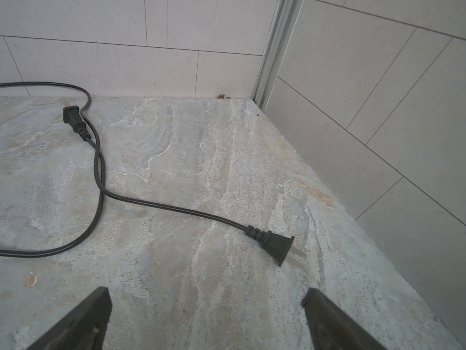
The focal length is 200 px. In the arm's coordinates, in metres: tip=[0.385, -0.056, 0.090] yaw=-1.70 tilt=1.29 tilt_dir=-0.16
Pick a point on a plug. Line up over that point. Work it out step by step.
Plug: pixel (71, 112)
Going straight down, the gripper lands at: (194, 339)
Gap right in the image ≈ -0.183 m
Gap up in the image ≈ 0.224 m
Image right, in the arm's axes = (cos(yaw), sin(yaw)) = (cos(-1.70), sin(-1.70)) = (-0.129, -0.992)
Image up, in the arm's axes = (-sin(yaw), cos(yaw)) = (0.992, -0.129)
Move = gap right * image right + gap up * image up = -0.183 * (-0.129, -0.992) + 0.224 * (0.992, -0.129) = (0.246, 0.153) m
Goal = tip + move = (0.385, -0.056) + (0.246, 0.153) = (0.631, 0.097) m
Length of the move = sqrt(0.246^2 + 0.153^2) = 0.290 m
Already lined up (within 0.02 m)? 0.290 >= 0.02, so no
